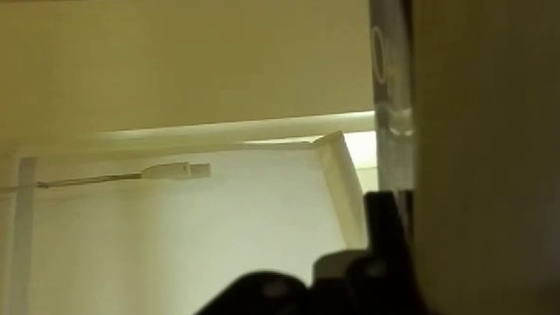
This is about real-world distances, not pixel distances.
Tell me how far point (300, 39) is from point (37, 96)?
0.705ft

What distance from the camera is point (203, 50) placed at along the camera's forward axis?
1.883 feet

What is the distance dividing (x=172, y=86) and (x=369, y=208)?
41.2 cm

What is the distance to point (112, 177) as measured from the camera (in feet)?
1.540

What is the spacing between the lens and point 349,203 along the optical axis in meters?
0.483

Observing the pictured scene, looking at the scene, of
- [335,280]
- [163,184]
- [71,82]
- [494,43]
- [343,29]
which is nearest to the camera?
[494,43]

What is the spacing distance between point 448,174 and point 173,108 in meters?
0.441

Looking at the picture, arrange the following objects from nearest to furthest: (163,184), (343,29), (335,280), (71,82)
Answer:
(335,280) < (163,184) < (71,82) < (343,29)

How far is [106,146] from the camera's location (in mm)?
507

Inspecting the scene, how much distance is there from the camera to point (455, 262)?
11.9cm

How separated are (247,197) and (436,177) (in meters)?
0.377

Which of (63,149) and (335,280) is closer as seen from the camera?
(335,280)

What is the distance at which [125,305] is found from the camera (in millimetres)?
424

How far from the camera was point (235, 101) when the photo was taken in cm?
54.6

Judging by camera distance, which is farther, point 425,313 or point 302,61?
point 302,61

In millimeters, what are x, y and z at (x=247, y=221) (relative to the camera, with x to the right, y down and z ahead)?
(-21, 43, 470)

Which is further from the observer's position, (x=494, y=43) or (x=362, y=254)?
(x=362, y=254)

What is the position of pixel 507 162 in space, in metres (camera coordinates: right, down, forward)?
(0.036, 0.001, 0.109)

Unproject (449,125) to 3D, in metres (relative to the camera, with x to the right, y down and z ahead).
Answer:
(0.026, -0.005, 0.105)

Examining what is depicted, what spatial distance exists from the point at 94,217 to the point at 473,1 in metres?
0.399

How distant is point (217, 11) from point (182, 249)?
0.239 metres

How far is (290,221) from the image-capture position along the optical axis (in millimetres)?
474

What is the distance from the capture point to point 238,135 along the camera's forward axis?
1.741ft
